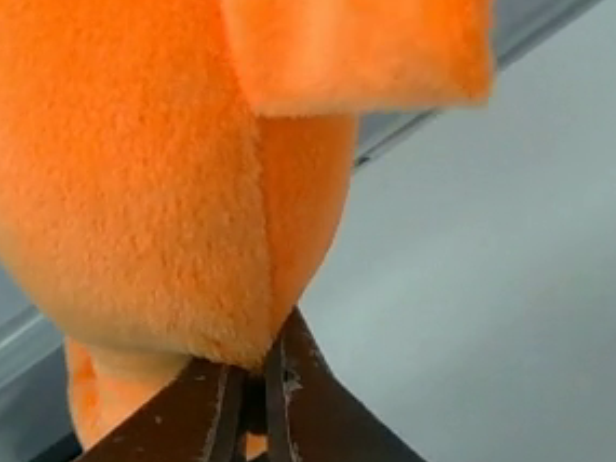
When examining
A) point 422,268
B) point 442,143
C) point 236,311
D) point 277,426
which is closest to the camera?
point 277,426

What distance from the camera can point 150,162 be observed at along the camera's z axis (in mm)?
101

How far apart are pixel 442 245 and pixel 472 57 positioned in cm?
40.9

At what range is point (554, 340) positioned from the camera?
16.92 inches

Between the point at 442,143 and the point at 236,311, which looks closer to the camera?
the point at 236,311

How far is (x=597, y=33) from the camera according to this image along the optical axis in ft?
1.709

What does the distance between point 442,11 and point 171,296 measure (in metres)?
0.049

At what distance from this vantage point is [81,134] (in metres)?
0.102

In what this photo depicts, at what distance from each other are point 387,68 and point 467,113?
46.1cm

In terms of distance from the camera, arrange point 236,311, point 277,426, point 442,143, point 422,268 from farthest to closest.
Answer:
point 442,143
point 422,268
point 236,311
point 277,426

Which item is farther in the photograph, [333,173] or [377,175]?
[377,175]

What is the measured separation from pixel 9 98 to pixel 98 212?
0.018m

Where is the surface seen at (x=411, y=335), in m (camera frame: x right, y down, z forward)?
(0.057, 0.058, 0.475)

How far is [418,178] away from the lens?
21.07 inches

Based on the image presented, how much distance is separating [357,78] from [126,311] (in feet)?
0.145

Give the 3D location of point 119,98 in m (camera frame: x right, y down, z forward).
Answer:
(-0.022, -0.016, 0.100)

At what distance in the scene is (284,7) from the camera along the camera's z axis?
0.096m

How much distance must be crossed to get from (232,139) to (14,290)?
589mm

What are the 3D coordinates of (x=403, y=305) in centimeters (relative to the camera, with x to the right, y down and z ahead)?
(5.4, 4.2, 49.0)

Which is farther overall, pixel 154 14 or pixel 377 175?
pixel 377 175

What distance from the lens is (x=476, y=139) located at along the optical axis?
527 millimetres

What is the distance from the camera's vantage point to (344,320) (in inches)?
19.89

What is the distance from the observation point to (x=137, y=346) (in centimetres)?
11.9
